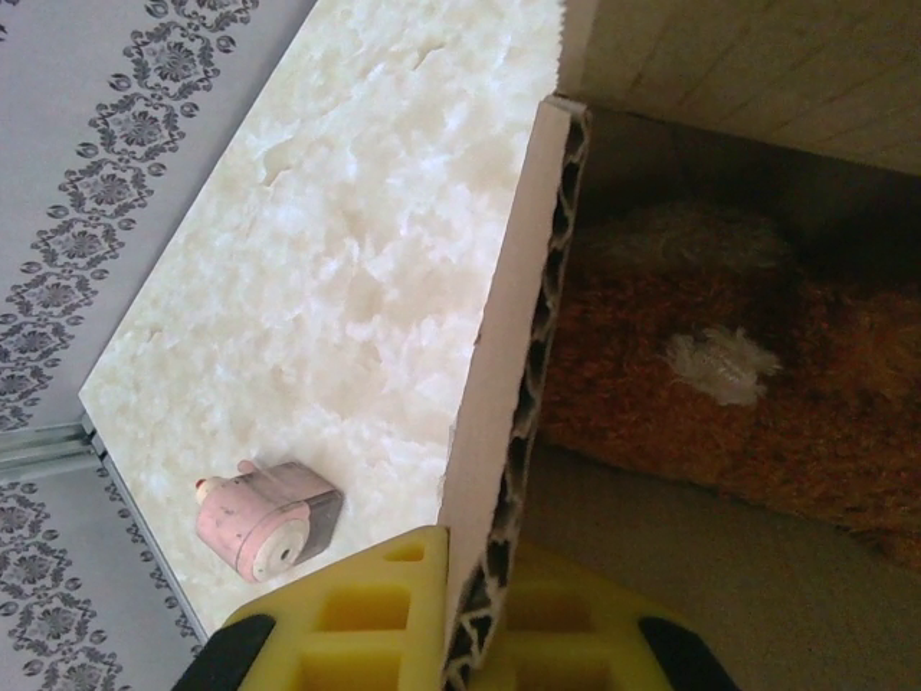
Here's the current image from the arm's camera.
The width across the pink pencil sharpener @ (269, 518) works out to 9.5 cm.
